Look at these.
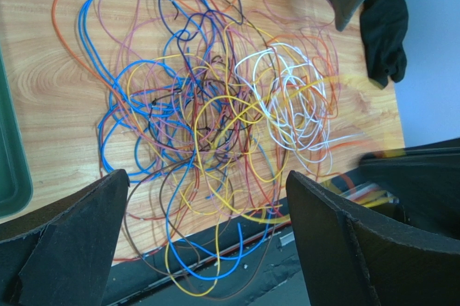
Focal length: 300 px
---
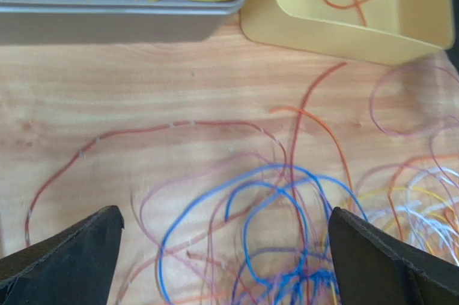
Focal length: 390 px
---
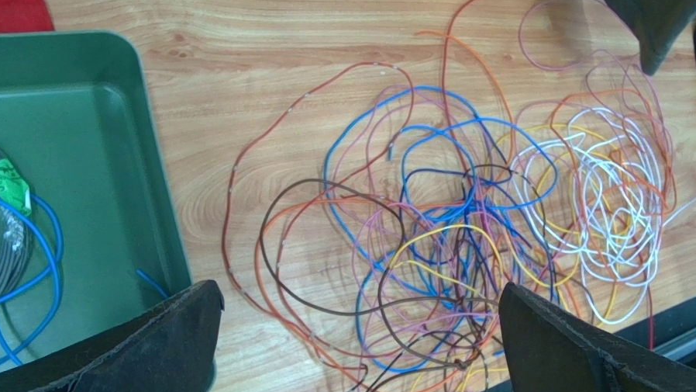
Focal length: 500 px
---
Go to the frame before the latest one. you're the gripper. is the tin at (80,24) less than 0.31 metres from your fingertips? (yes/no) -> yes
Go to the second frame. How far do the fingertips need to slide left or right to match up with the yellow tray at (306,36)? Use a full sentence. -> In the left-right direction, the yellow tray at (306,36) is displaced from the claw by 0.062 metres right.
